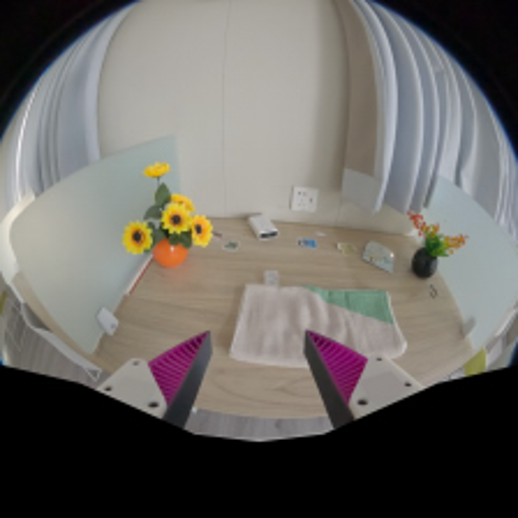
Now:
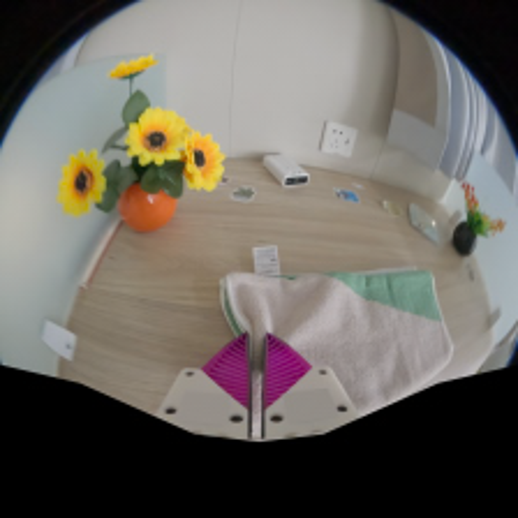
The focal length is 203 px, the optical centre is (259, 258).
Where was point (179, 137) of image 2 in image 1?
[187, 219]
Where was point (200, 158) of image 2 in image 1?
[199, 229]
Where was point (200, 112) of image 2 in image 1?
[203, 183]
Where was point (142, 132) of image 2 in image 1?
[169, 215]
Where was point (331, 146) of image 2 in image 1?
[299, 205]
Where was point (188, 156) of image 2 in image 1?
[192, 229]
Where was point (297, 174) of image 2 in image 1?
[269, 230]
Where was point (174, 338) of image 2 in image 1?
[181, 323]
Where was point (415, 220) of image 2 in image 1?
[367, 256]
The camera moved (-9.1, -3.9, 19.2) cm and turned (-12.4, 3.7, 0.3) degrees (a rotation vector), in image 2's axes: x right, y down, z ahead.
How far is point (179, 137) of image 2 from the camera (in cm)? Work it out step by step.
Match in image 1: (187, 219)
Lens distortion: too large to triangulate
Depth by eye ≈ 16.6 cm
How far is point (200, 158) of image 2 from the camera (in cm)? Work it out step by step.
Match in image 1: (199, 229)
Lens distortion: too large to triangulate
Depth by eye ≈ 20.1 cm
